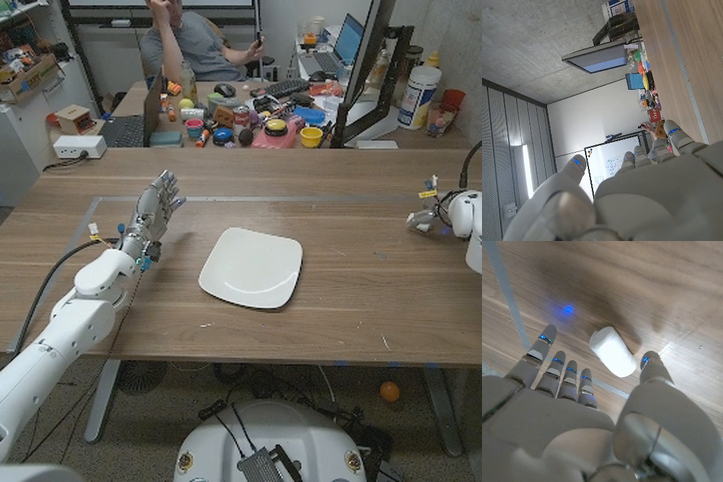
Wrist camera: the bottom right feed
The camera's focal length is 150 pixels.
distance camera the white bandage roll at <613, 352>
Maybe 6.4 inches.

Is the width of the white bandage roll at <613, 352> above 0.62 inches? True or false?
true

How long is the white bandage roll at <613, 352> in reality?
2.4 inches or so.

